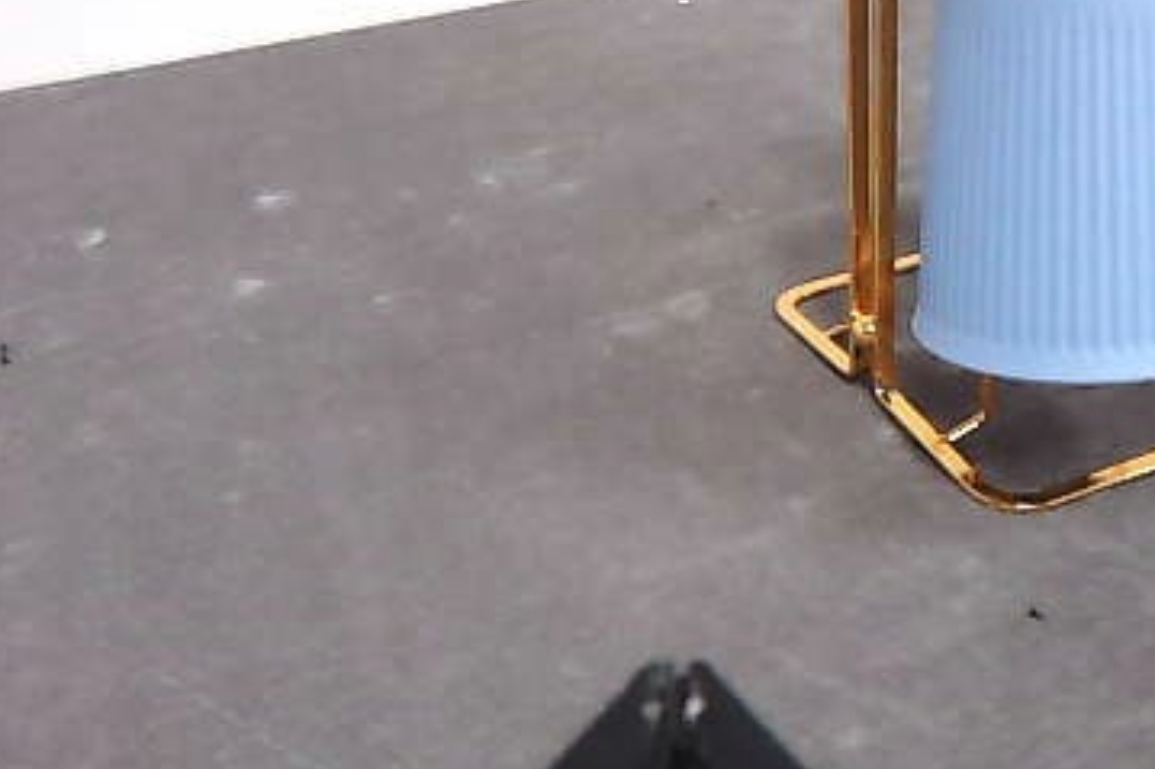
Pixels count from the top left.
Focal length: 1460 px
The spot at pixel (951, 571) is 0.00 m above the table.
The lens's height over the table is 0.21 m.
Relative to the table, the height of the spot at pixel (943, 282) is 0.06 m.
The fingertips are 0.12 m off the table.
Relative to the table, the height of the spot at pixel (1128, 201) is 0.08 m.
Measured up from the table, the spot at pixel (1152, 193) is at 0.08 m.
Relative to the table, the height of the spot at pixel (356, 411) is 0.00 m.
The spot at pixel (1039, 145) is 0.09 m above the table.
